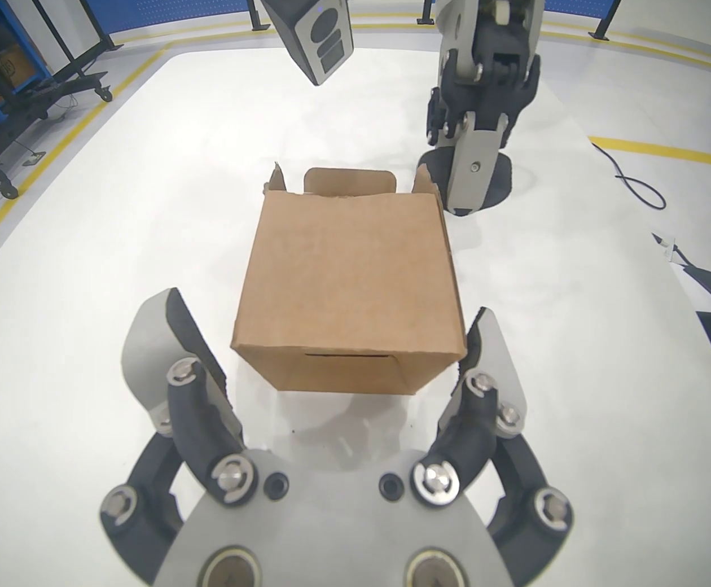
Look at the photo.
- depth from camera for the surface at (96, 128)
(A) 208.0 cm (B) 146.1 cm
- B
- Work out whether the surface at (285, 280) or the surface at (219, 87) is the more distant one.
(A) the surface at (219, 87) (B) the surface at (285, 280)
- A
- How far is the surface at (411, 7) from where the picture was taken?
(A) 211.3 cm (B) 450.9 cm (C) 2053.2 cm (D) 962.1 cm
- A
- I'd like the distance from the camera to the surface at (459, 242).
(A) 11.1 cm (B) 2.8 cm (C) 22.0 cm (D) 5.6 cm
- C
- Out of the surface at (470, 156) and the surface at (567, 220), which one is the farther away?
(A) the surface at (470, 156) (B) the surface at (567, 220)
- B
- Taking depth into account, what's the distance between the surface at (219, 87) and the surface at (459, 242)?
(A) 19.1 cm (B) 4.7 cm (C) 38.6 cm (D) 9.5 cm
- C
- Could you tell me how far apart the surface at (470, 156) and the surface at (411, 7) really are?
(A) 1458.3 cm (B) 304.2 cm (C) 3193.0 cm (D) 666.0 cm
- B
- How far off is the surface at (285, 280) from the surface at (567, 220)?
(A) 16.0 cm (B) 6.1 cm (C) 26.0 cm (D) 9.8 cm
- C
